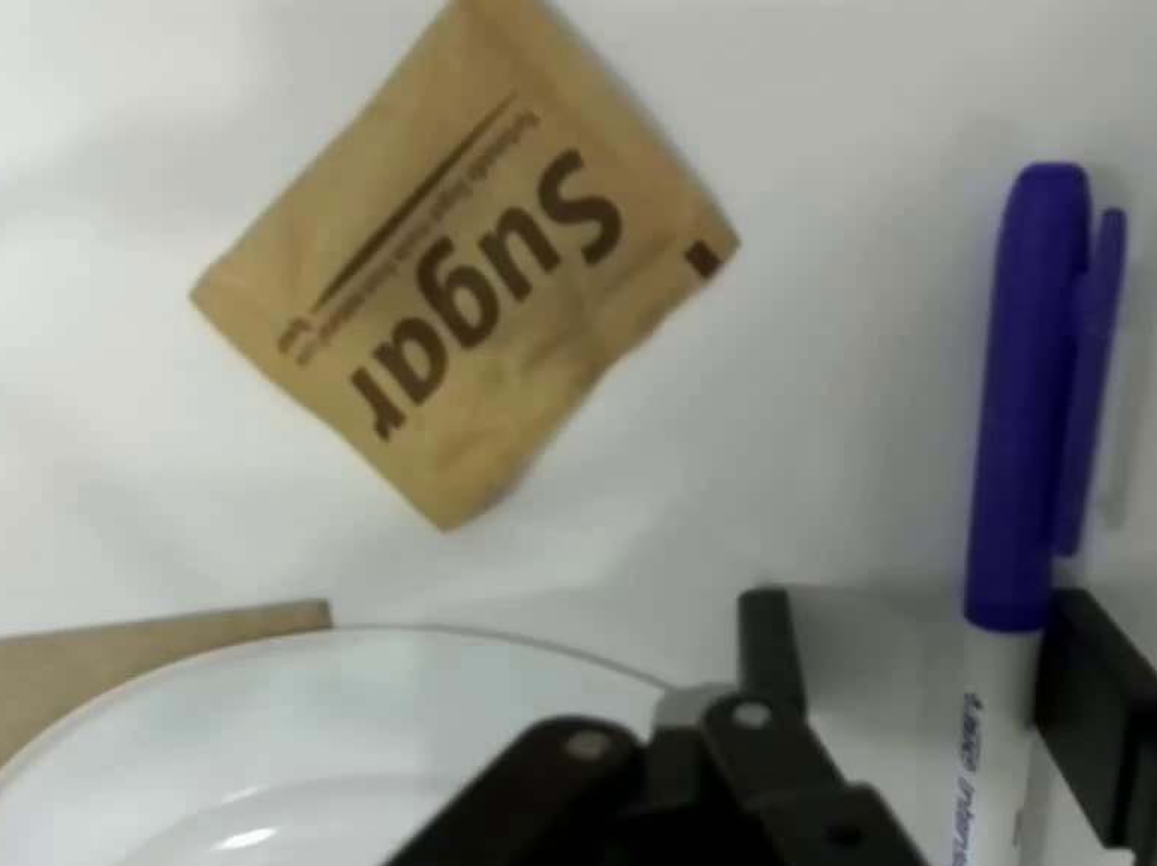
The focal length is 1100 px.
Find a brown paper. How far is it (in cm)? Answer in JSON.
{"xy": [491, 237], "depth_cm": 14.9}
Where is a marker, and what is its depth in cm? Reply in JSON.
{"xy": [1055, 274], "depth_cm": 14.4}
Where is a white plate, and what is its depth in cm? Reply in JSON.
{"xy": [192, 817], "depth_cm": 18.2}
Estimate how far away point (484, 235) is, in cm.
14.9
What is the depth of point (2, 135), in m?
0.147
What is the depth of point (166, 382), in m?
0.159
